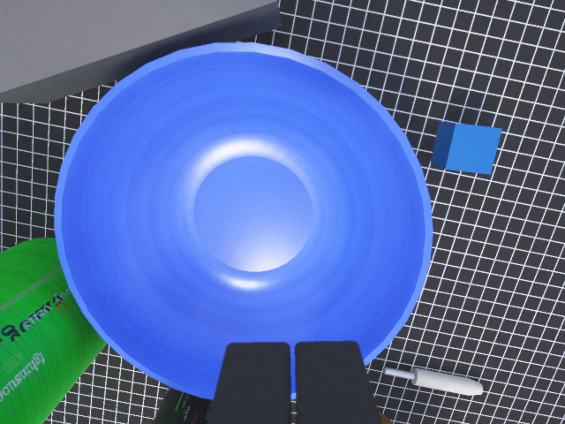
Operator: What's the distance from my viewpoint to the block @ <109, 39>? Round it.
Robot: Roughly 0.14 metres
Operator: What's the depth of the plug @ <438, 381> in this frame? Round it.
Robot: Roughly 0.22 metres
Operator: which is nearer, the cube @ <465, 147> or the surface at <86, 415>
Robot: The cube @ <465, 147>
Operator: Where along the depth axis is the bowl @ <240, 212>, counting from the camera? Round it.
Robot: Roughly 0.20 metres
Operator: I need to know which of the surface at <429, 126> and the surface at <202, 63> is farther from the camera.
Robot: The surface at <429, 126>
